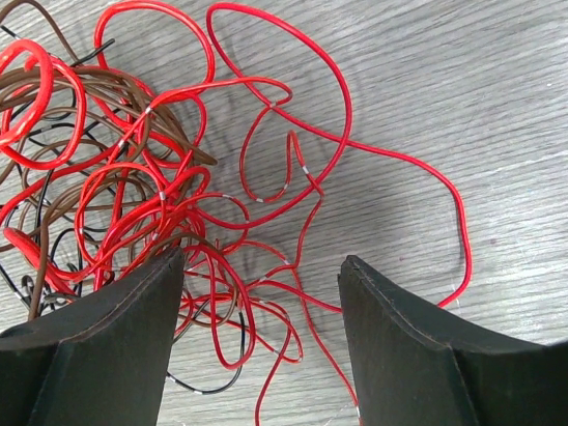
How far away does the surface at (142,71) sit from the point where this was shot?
0.171 meters

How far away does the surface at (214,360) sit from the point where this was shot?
0.187 meters

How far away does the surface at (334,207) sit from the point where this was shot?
0.163 meters

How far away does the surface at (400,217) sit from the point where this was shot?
0.158 meters

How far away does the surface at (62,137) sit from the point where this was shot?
0.184 meters

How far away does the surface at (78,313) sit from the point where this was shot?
0.085 meters

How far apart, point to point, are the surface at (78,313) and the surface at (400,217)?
0.116 meters

